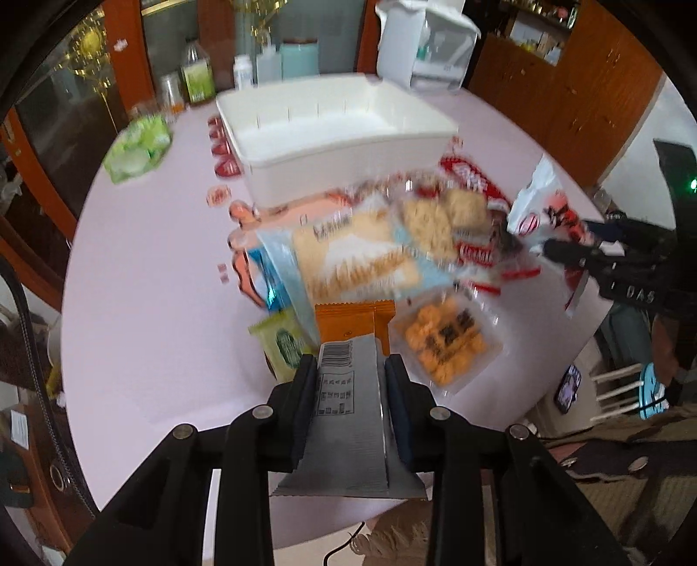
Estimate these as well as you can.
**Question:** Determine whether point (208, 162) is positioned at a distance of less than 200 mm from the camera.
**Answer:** No

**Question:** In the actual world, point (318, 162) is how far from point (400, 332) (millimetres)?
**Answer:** 199 mm

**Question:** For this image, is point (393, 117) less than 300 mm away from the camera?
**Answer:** No

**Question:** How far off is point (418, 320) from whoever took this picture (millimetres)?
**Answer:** 226 mm

